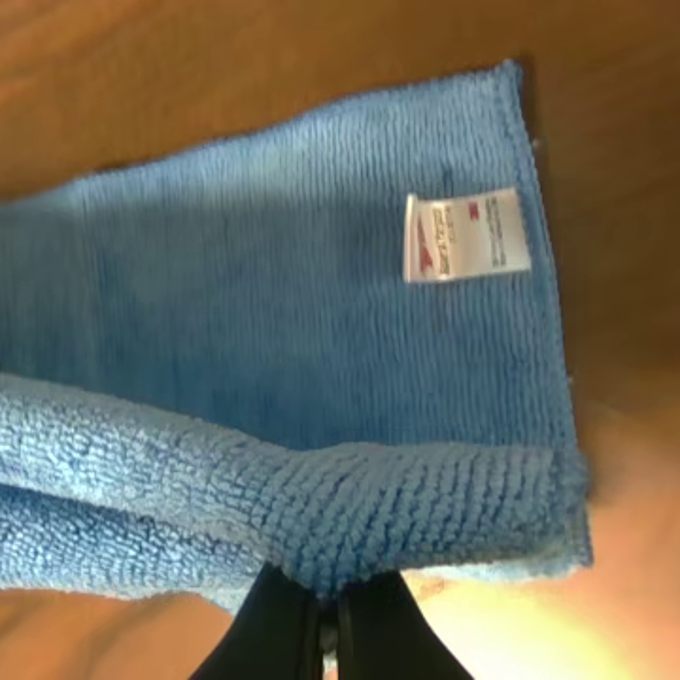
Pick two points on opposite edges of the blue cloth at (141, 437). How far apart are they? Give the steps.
True size ≈ 13.4 cm
Endpoints: (100, 175), (166, 591)
Size in pixels = √((166 − 100)² + (591 − 175)²) = 421 px
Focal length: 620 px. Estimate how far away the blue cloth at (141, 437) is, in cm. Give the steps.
Depth = focal length × true size ÷ size in pixels = 620 × 13.4 ÷ 421 = 19.7 cm
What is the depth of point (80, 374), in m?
0.207
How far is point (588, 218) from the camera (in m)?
0.147
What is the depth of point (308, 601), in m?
0.067
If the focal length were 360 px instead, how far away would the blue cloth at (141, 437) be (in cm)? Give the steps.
Depth = focal length × true size ÷ size in pixels = 360 × 13.4 ÷ 421 = 11.5 cm
